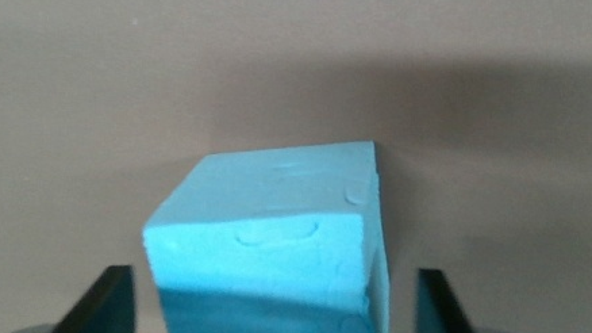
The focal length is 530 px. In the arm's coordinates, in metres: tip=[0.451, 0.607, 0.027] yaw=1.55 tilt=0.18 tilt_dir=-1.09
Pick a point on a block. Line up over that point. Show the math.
Block: pixel (264, 247)
Going straight down, the gripper lands at: (279, 284)
Gap right in the picture ≈ 0.002 m
Gap up in the picture ≈ 0.026 m
Picture right, in the arm's axes = (cos(yaw), sin(yaw)) = (cos(1.55), sin(1.55)) = (0.021, 1.000)
Picture up, in the arm's axes = (-sin(yaw), cos(yaw)) = (-1.000, 0.021)
Move = gap right × picture right + gap up × picture up = 0.002 × (0.021, 1.000) + 0.026 × (-1.000, 0.021) = (-0.026, 0.003) m
New position = tip + move = (0.451, 0.607) + (-0.026, 0.003) = (0.425, 0.610) m
Length of the move = √((-0.026)² + 0.003²) = 0.026 m
Lined up already (within 0.02 m)? 0.026 ≥ 0.02, so no
